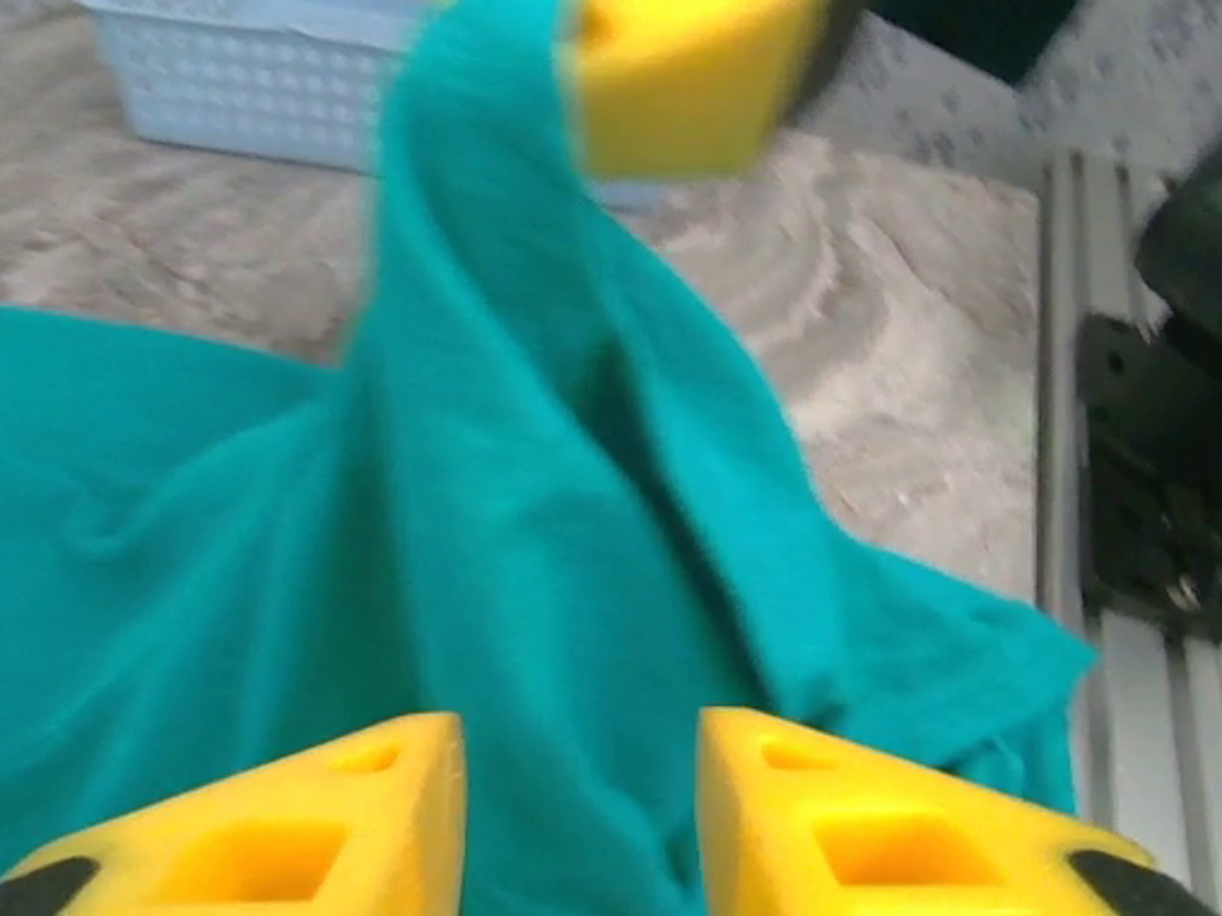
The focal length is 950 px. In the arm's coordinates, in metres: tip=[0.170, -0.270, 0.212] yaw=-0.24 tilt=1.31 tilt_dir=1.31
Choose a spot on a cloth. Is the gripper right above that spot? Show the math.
Cloth: at (102, 570)
Going straight down, the gripper lands: below the image
Offset right in the image ~ -0.150 m
Offset up in the image ~ 0.162 m
Image right, in the arm's axes = (cos(yaw), sin(yaw)) = (cos(-0.24), sin(-0.24)) = (0.971, -0.238)
Image up, in the arm's axes = (-sin(yaw), cos(yaw)) = (0.238, 0.971)
Move = offset right * image right + offset up * image up = -0.150 * (0.971, -0.238) + 0.162 * (0.238, 0.971) = (-0.107, 0.193) m
New position = tip + move = (0.170, -0.270) + (-0.107, 0.193) = (0.063, -0.077) m
Length of the move = sqrt((-0.107)**2 + 0.193**2) = 0.221 m
Lined up (within 0.02 m)? 0.221 >= 0.02, so no
